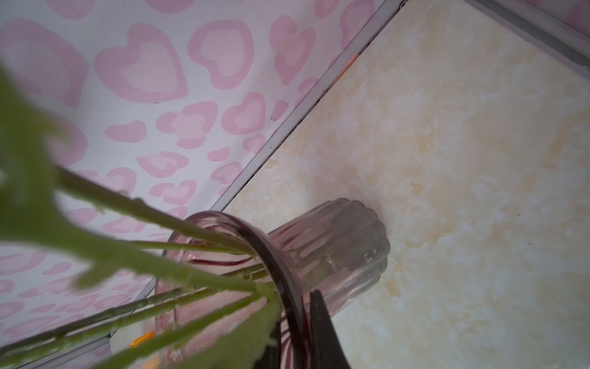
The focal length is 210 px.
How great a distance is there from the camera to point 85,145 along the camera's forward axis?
22.0cm

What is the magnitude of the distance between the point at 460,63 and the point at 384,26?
4.06 inches

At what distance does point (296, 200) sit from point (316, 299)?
0.790 ft

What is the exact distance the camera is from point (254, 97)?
289mm

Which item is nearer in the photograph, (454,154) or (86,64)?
(86,64)

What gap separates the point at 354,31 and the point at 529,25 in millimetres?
179

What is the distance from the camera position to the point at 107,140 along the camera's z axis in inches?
8.96

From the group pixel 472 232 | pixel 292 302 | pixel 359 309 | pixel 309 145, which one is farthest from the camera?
pixel 309 145

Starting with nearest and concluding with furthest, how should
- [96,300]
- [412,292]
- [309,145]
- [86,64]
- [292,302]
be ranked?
[292,302] → [86,64] → [412,292] → [309,145] → [96,300]

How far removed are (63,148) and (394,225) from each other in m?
0.368

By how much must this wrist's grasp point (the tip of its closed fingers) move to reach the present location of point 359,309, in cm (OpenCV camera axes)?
(8.6, 9.8, 16.8)

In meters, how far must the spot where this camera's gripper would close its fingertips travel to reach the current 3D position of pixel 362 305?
0.210

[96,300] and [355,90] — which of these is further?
[96,300]

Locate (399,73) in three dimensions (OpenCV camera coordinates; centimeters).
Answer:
(13.0, -12.8, 25.1)

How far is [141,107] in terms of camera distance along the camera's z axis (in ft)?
0.722

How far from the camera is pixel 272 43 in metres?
0.242

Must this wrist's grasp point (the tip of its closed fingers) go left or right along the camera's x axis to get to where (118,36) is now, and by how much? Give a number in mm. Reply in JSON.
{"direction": "left", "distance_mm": 142}

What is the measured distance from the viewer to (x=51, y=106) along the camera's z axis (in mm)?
181

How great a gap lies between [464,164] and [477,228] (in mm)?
62

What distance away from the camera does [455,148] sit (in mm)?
220

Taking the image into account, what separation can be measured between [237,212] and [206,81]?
217 millimetres

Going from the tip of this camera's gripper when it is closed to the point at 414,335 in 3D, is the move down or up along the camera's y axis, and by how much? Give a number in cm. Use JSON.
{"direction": "down", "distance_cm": 10.8}

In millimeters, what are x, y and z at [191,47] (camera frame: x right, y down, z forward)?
(-99, -127, 202)

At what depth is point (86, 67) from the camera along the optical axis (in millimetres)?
174

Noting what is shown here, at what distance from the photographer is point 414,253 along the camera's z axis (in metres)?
0.235

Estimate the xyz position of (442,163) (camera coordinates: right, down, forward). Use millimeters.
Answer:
(163, -22, 225)

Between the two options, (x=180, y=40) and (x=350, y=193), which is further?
(x=350, y=193)
